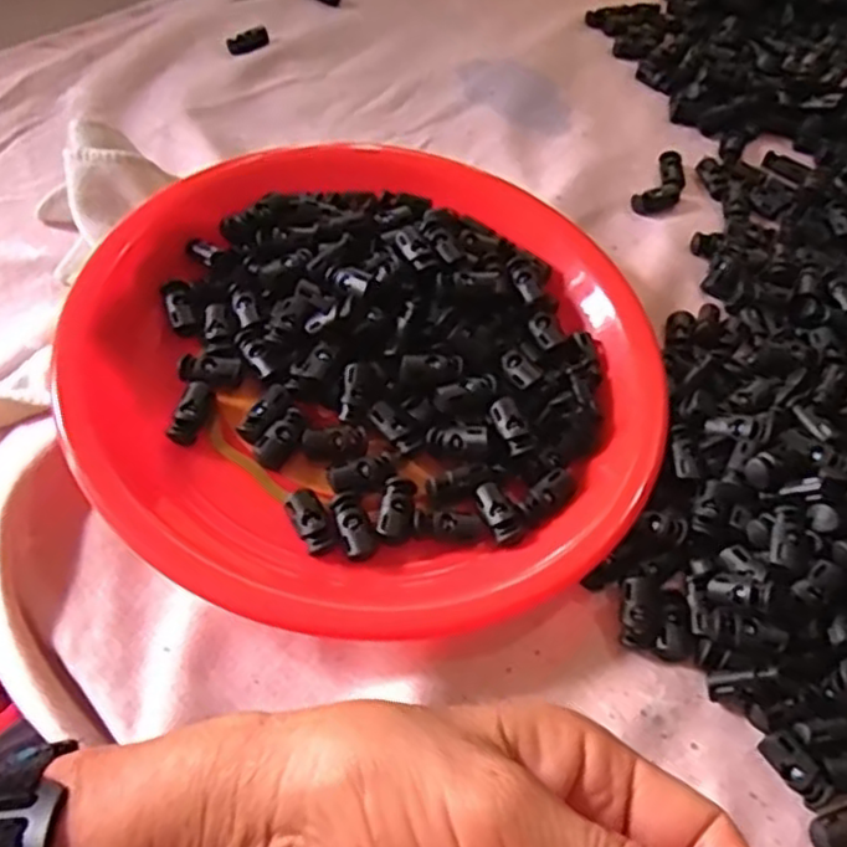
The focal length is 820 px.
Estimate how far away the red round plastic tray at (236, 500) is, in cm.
36.4
